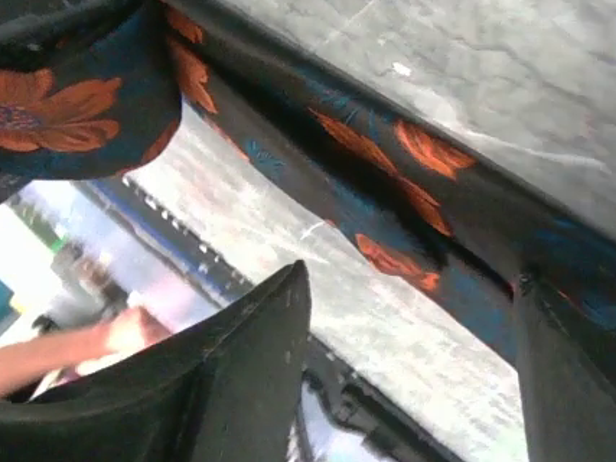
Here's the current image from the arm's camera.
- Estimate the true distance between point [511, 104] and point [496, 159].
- 18 mm
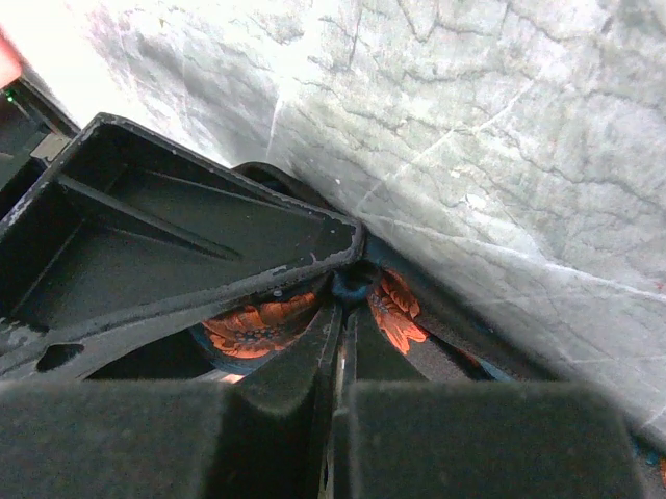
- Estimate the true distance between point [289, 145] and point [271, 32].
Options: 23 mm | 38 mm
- 38 mm
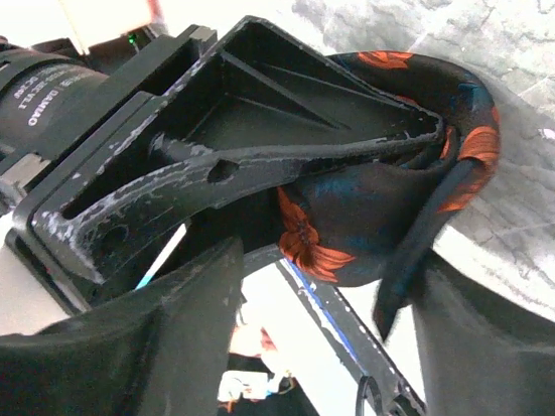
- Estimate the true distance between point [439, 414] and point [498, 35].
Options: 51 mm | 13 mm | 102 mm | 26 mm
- 102 mm
